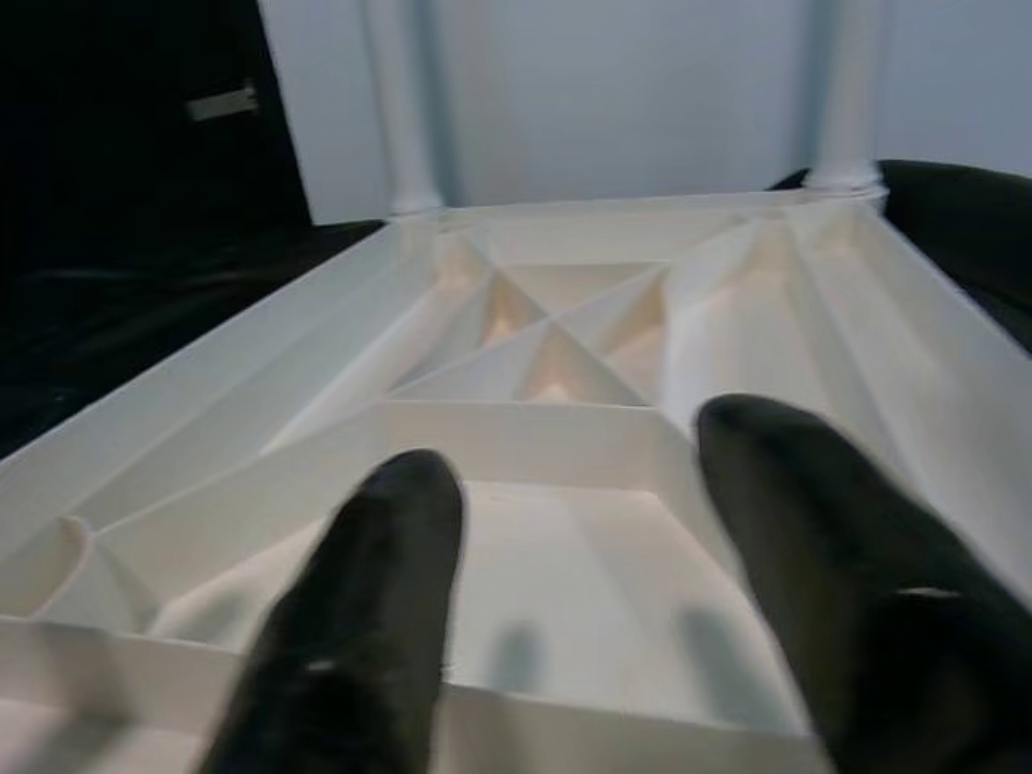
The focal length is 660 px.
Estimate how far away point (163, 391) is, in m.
0.277
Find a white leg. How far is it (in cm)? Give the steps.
Pixel: (413, 124)
Opposite edges: (379, 108), (425, 101)
Span in pixels = sqrt((425 - 379)^2 + (108 - 101)^2) = 47 px
Real span: about 3.9 cm
Distance from the camera = focal length * real span / span in pixels = 660 * 3.9 / 47 = 54.8 cm
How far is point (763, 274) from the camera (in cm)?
40.3
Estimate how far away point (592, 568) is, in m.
0.206
